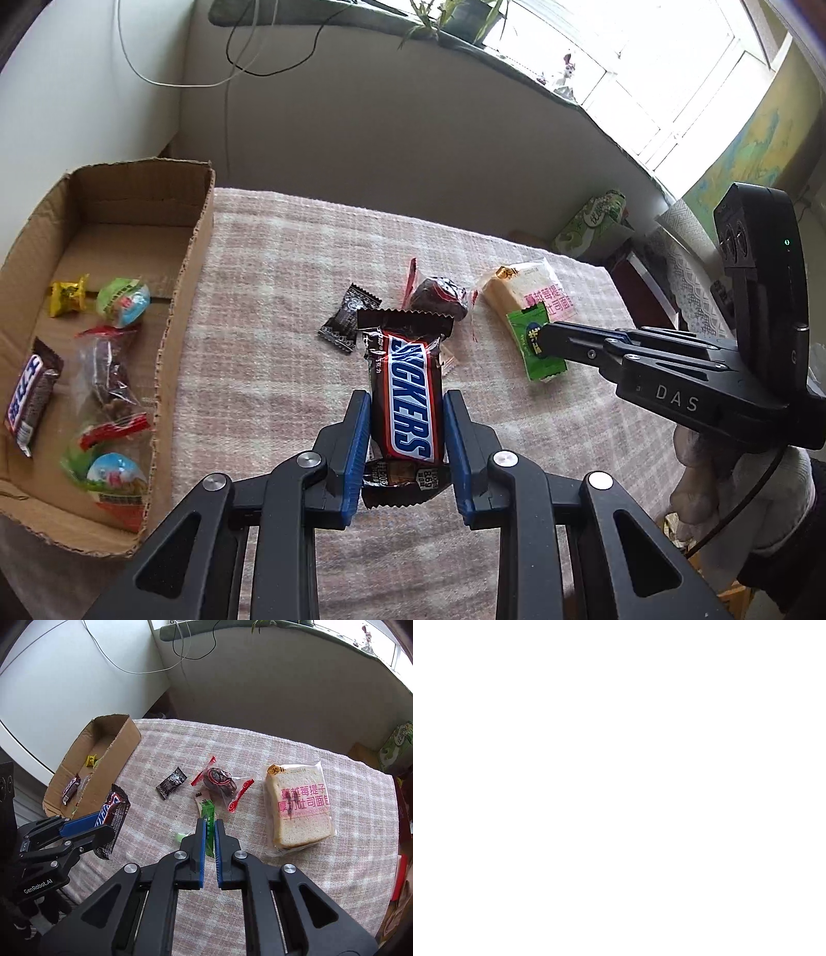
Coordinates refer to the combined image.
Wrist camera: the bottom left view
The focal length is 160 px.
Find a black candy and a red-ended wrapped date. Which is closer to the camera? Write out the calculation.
Black candy: at (172, 782), depth ≈ 24.2 cm
Red-ended wrapped date: at (221, 781), depth ≈ 20.3 cm
Compare the depths: 20.3 < 24.2
Closer: red-ended wrapped date
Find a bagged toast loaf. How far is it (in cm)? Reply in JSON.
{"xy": [299, 808], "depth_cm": 16.7}
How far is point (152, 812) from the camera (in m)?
0.234
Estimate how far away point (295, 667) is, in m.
0.378
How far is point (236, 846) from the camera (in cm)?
8.7
